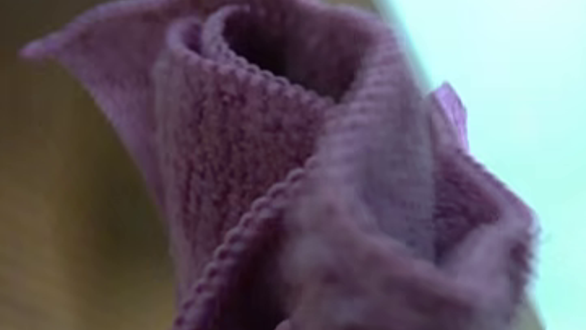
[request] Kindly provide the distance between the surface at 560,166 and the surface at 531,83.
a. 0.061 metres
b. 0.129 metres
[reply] b
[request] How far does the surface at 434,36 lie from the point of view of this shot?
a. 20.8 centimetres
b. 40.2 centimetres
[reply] b
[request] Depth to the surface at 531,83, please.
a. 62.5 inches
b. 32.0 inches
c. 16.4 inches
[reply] c
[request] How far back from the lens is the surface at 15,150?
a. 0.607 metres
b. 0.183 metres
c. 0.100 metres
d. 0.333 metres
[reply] b
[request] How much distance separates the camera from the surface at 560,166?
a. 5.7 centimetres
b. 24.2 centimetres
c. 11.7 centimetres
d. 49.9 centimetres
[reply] d
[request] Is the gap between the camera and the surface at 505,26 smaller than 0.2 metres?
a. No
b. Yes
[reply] a
